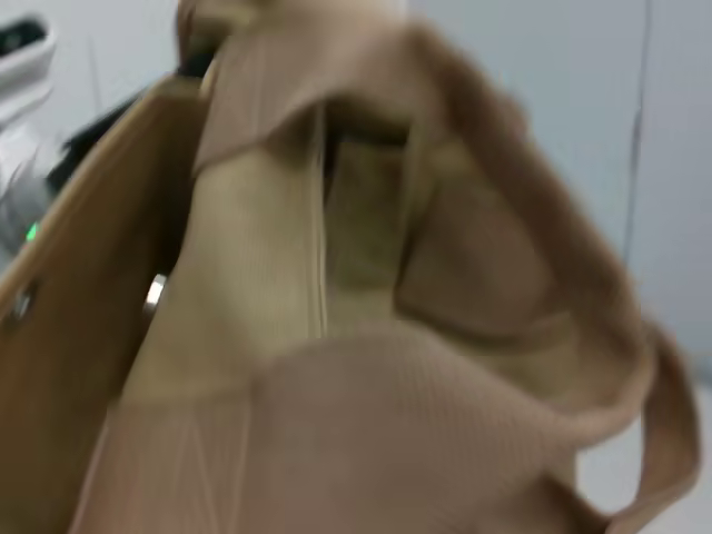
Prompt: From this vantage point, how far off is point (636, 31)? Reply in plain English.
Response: It's 24.3 inches away.

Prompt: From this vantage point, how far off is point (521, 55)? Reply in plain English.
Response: It's 29.2 inches away.

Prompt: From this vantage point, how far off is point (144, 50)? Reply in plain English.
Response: It's 31.0 inches away.

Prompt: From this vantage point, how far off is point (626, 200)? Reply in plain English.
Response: It's 26.1 inches away.

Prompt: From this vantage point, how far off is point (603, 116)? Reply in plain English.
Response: It's 26.2 inches away.

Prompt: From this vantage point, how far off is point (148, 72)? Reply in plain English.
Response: It's 31.3 inches away.

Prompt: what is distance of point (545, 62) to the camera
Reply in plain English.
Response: It's about 28.1 inches away.

